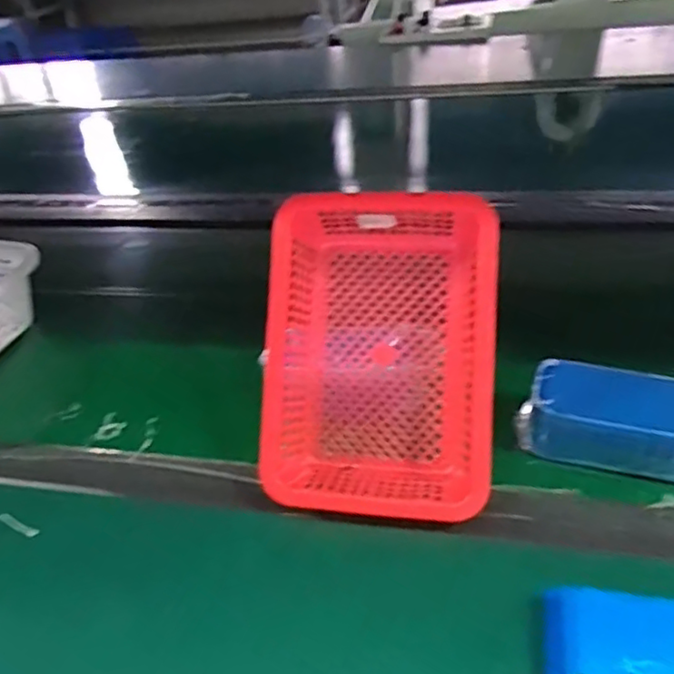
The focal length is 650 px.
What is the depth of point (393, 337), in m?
0.45
